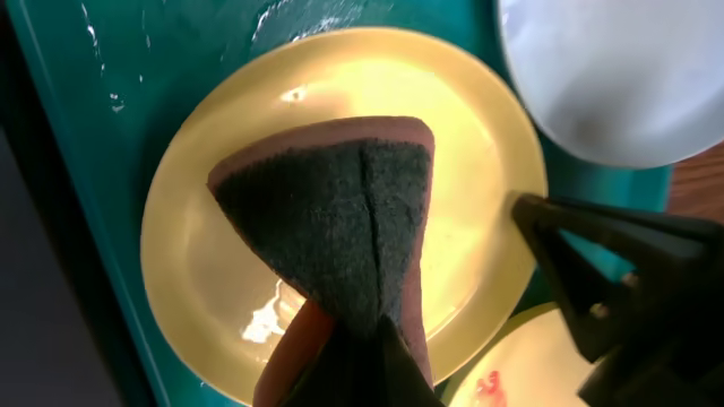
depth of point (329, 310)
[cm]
Approximately 8.7 cm.
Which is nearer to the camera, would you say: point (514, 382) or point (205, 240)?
Point (205, 240), I think.
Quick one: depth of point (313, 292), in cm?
Maybe 8.8 cm.
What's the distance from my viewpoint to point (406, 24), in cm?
Roughly 15.6 cm from the viewpoint.
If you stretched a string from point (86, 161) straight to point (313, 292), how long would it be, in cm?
Roughly 10.7 cm in a straight line.
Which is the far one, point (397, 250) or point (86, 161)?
Point (86, 161) lies farther out.
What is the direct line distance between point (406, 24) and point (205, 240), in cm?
My estimate is 12.5 cm.
